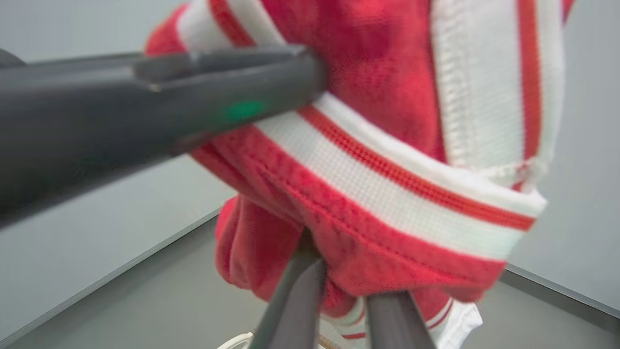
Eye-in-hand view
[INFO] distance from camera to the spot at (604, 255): 469 mm
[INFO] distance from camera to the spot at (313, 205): 70 mm
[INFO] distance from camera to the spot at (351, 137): 65 mm
